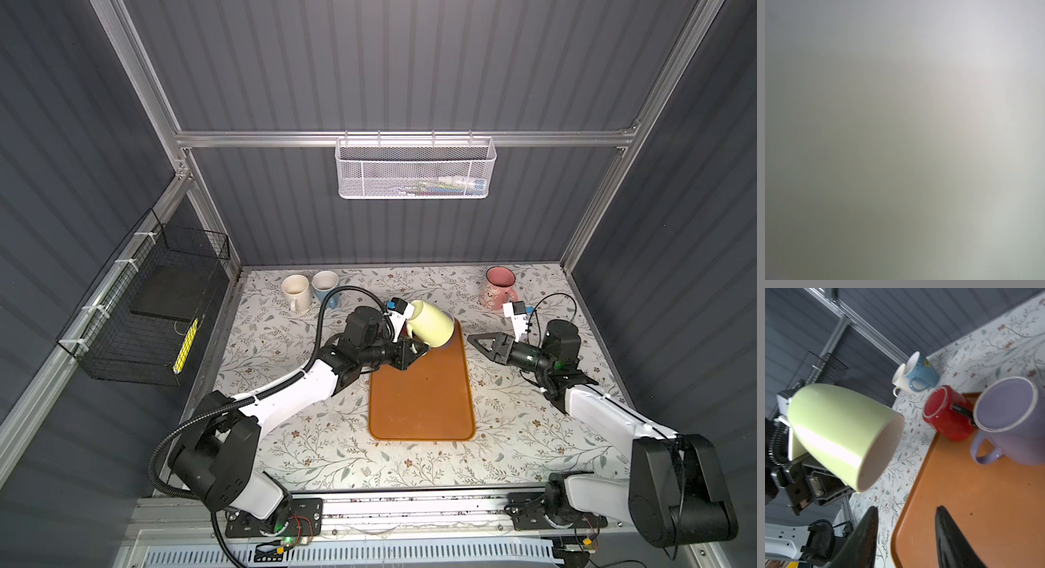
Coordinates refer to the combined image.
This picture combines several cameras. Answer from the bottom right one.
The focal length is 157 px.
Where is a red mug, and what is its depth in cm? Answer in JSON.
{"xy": [948, 414], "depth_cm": 29.1}
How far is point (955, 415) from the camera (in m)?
0.29
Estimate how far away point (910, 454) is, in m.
0.48
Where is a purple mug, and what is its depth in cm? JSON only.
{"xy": [1025, 423], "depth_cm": 16.2}
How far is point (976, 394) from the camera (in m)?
0.34
